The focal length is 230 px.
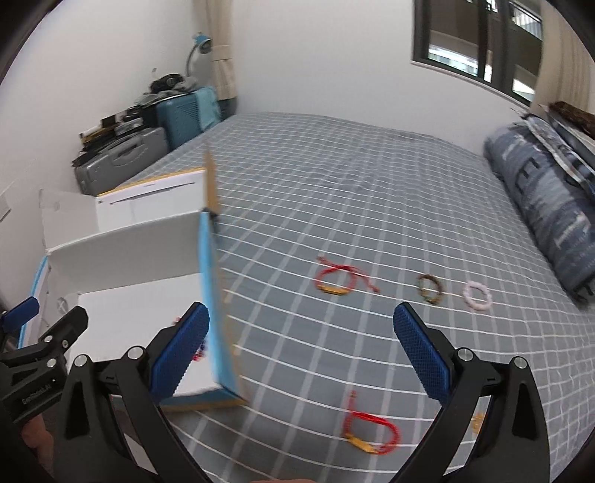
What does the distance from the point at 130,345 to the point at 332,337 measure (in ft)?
0.99

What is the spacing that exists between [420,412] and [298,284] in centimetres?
26.4

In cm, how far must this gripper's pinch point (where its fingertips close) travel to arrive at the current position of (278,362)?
17.8

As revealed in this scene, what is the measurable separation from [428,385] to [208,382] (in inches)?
10.43

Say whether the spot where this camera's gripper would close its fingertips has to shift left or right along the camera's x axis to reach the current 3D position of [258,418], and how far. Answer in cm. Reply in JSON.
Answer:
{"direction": "left", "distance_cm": 5.3}

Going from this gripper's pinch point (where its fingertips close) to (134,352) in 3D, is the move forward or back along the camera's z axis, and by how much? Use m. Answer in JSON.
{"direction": "back", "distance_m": 0.070}

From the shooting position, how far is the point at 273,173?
0.69 meters

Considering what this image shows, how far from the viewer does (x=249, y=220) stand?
48.7 cm

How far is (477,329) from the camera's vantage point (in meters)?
0.28

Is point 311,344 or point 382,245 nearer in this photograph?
point 311,344

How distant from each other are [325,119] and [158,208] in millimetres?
909

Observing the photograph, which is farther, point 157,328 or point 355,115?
point 355,115

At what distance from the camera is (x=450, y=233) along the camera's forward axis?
1.616 feet

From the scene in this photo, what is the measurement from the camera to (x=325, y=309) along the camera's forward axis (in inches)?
12.66

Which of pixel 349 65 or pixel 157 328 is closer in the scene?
pixel 157 328

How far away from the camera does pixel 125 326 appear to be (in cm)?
26.4

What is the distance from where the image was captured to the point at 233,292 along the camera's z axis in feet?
1.11

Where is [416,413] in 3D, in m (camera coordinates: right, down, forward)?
(0.140, 0.213, 0.198)

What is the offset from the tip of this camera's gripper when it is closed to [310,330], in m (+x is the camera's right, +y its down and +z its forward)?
(0.008, 0.084, 0.166)

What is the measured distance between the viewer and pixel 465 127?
82.8 centimetres

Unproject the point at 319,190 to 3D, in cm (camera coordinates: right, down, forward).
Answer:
(4.3, -14.0, 60.9)

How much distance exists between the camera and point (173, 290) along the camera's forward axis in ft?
1.07

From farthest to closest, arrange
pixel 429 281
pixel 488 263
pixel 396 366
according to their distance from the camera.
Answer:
pixel 488 263 → pixel 429 281 → pixel 396 366

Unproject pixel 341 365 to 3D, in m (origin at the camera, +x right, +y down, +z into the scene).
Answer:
(0.048, 0.157, 0.258)

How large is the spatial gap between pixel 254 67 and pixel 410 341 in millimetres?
1408

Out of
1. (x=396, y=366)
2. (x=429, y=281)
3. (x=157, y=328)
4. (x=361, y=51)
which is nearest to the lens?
(x=396, y=366)

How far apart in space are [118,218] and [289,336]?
0.50 meters
